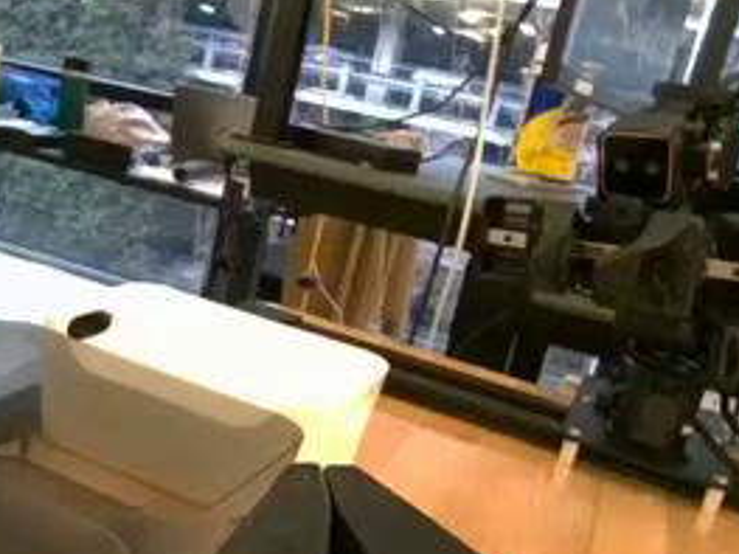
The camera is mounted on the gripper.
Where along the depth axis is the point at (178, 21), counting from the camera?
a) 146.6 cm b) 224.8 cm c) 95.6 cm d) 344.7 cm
d) 344.7 cm
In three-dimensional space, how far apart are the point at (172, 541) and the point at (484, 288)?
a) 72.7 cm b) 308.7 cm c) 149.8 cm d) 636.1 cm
a) 72.7 cm
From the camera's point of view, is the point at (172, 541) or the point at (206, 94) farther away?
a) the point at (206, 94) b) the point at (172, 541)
a) the point at (206, 94)
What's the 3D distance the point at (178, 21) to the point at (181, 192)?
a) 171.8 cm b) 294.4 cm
a) 171.8 cm
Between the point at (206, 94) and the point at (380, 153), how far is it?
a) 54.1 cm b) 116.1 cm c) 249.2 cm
b) 116.1 cm
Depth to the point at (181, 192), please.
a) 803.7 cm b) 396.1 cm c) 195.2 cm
c) 195.2 cm
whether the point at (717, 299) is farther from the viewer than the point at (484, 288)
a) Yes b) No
b) No
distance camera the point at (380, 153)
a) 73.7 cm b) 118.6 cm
b) 118.6 cm
